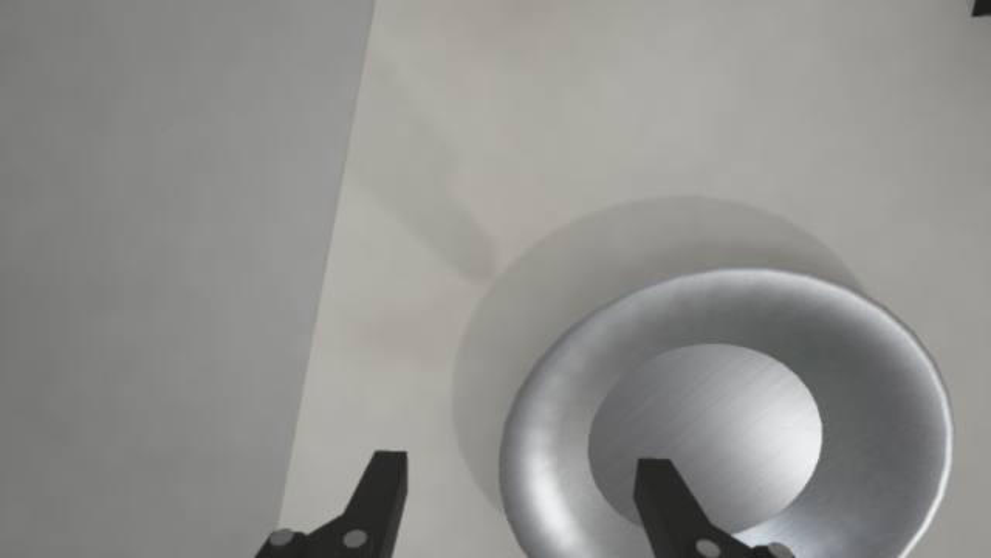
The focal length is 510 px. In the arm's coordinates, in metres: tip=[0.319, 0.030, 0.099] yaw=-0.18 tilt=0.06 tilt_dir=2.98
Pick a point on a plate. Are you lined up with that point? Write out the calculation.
Plate: at (739, 416)
Going straight down, the gripper lands at: (522, 403)
Error right in the picture ≈ 0.081 m
Error up in the picture ≈ -0.009 m
Picture right, in the arm's axes = (cos(yaw), sin(yaw)) = (cos(-0.18), sin(-0.18)) = (0.984, -0.179)
Picture up, in the arm's axes = (-sin(yaw), cos(yaw)) = (0.179, 0.984)
Move = error right · picture right + error up · picture up = 0.081 · (0.984, -0.179) + (-0.009) · (0.179, 0.984) = (0.078, -0.023) m
New position = tip + move = (0.319, 0.030) + (0.078, -0.023) = (0.397, 0.007) m
Length of the move = √(0.078² + (-0.023)²) = 0.081 m
Lined up (within 0.02 m)? 0.081 ≥ 0.02, so no
